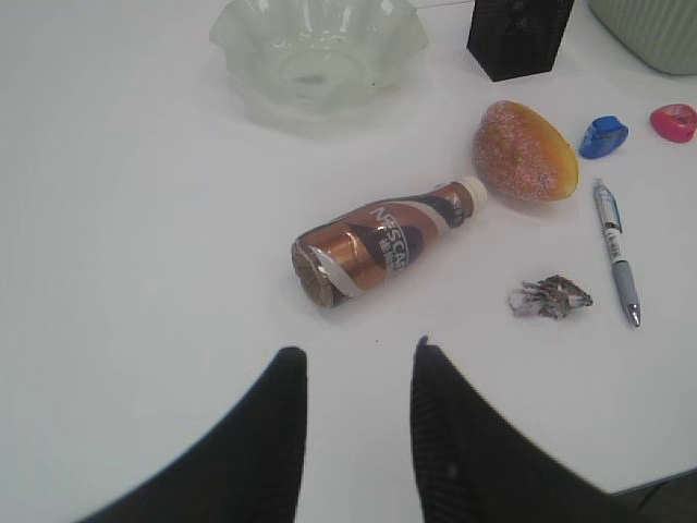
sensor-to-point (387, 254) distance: 15.2 in
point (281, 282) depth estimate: 16.8 in
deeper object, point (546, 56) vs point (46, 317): point (546, 56)
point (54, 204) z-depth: 19.0 in
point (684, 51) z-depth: 22.2 in
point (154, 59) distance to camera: 24.5 in
